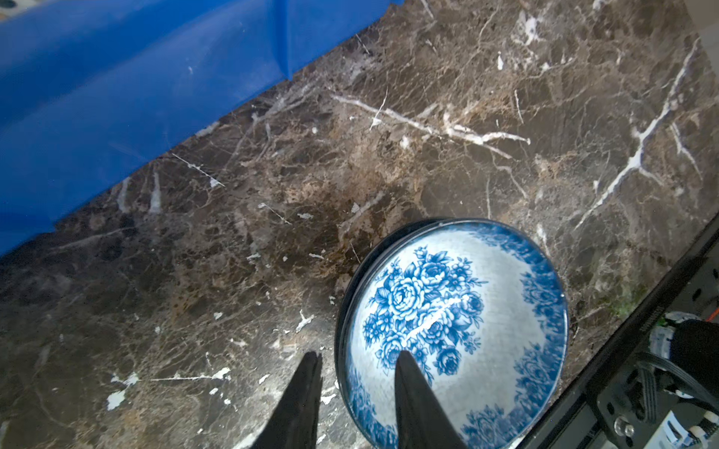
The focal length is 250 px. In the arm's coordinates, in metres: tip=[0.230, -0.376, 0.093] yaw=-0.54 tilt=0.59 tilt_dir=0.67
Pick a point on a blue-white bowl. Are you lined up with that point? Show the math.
Blue-white bowl: at (455, 295)
Where the gripper would land: (344, 351)
Gap right in the picture ≈ 0.074 m
Gap up in the picture ≈ 0.015 m
Picture right, in the arm's axes = (cos(yaw), sin(yaw)) = (cos(-0.54), sin(-0.54)) = (0.858, -0.514)
Picture up, in the arm's axes = (-sin(yaw), cos(yaw)) = (0.514, 0.858)
Move = gap right × picture right + gap up × picture up = 0.074 × (0.858, -0.514) + 0.015 × (0.514, 0.858) = (0.071, -0.025) m
New position = tip + move = (0.230, -0.376) + (0.071, -0.025) = (0.301, -0.401) m
Distance to move = √(0.071² + (-0.025)²) = 0.075 m
Lined up (within 0.02 m)? 0.075 ≥ 0.02, so no
